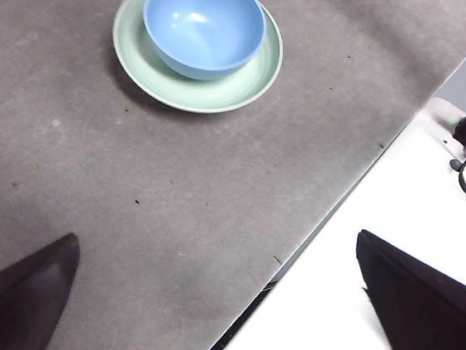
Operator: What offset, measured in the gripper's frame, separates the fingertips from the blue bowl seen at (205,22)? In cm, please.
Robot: Left: 2.0 centimeters, up: 5.7 centimeters and forward: 43.0 centimeters.
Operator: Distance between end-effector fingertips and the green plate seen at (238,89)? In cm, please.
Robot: 38.2 centimeters.
